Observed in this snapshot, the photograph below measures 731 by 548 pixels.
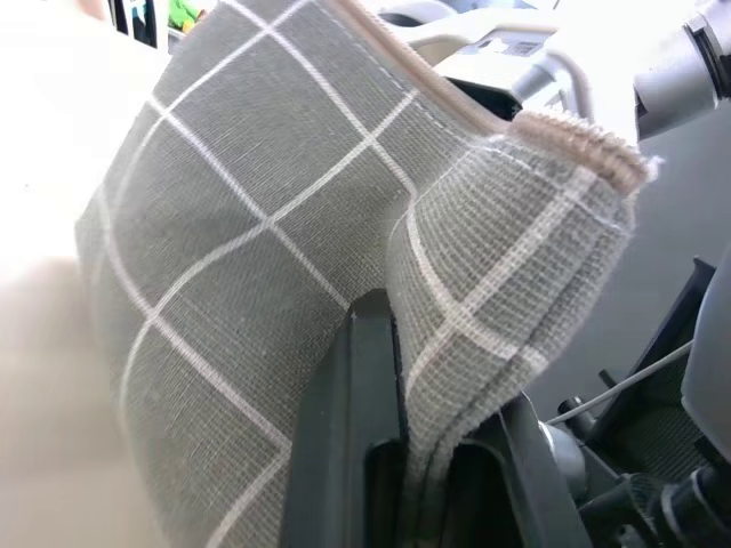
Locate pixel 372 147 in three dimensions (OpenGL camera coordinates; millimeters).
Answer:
(2, 29, -102)

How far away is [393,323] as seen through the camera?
0.073 meters

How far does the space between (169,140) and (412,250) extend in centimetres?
7.6

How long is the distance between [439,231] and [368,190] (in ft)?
0.128

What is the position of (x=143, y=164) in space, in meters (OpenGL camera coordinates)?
(-0.057, 0.029, -0.116)

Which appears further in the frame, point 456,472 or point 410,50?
point 410,50

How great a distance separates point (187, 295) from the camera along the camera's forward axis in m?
0.096

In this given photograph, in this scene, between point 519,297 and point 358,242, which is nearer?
point 519,297

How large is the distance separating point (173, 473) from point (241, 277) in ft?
0.134

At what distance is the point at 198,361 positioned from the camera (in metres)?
0.089

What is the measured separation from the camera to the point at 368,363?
6.6 cm

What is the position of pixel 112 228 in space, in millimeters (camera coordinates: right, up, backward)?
(-66, 12, -117)

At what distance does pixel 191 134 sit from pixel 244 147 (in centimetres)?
1.5

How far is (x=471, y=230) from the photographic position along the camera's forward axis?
62 mm

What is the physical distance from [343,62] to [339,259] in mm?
48

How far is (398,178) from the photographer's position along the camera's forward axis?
0.329 feet

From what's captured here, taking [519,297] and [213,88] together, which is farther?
[213,88]

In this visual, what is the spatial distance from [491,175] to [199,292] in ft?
0.214

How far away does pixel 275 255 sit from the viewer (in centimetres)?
10.0

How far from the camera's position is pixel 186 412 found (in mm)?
86

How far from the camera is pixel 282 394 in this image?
85mm
